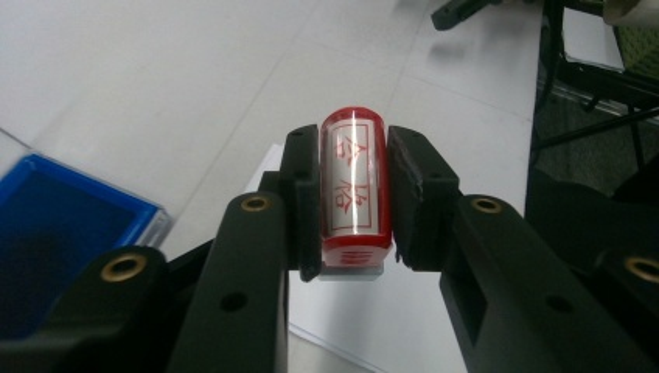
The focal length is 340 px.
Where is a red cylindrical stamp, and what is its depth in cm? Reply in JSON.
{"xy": [355, 218], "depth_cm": 9.7}
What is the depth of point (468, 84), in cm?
27.1
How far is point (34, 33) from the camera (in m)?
0.253
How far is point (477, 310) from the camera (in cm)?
7.3
